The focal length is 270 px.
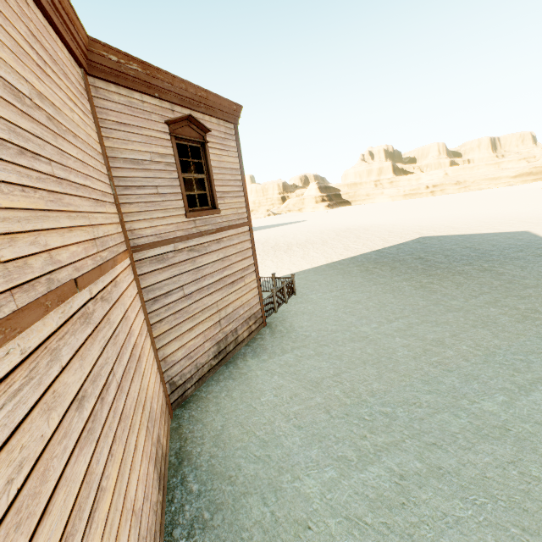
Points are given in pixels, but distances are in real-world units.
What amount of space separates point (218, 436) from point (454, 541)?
3.75 meters

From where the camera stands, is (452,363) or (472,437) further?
(452,363)

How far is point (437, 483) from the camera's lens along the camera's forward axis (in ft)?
12.8

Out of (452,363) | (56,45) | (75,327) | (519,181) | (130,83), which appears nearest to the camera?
(75,327)

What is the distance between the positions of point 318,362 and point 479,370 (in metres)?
3.56

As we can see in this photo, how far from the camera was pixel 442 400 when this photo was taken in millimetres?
5355

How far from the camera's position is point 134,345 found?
13.5ft

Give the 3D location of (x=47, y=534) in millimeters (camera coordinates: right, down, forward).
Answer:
(-1279, 1507, 1548)

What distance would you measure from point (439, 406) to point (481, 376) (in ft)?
4.89

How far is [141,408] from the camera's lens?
12.7 ft

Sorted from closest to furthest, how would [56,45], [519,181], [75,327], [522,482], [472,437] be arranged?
[75,327] < [56,45] < [522,482] < [472,437] < [519,181]

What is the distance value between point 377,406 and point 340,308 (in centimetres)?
508

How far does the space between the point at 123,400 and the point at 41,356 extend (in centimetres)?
168

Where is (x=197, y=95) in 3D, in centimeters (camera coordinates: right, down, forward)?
(-176, -423, 652)

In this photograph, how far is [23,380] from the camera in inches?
63.4

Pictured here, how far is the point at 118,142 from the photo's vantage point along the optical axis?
4.93m

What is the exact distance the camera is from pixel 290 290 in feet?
39.5

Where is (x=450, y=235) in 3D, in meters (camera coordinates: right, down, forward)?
(14.24, -2.85, 21.44)

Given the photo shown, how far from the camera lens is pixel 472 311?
28.7 feet

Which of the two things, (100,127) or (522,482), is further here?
(100,127)

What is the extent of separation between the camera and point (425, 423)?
193 inches

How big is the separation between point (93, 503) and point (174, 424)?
12.7 feet

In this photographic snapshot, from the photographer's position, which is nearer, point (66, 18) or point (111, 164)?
point (66, 18)
